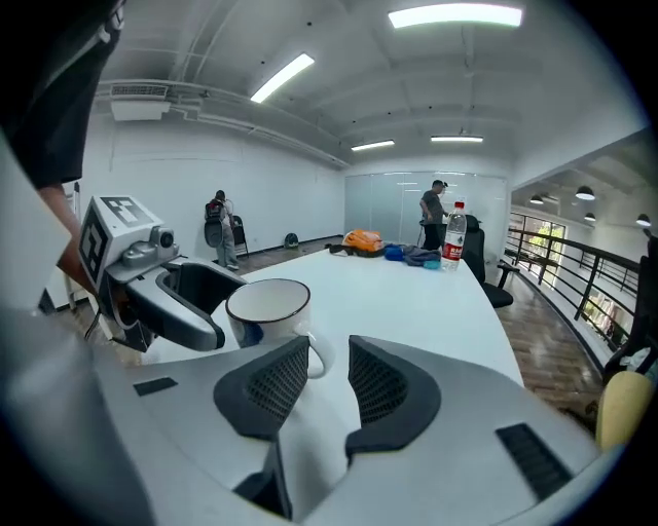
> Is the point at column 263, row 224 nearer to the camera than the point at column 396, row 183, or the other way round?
I'd say the point at column 263, row 224.
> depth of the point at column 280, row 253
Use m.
I'd estimate 4.05 m.
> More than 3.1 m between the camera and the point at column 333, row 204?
yes
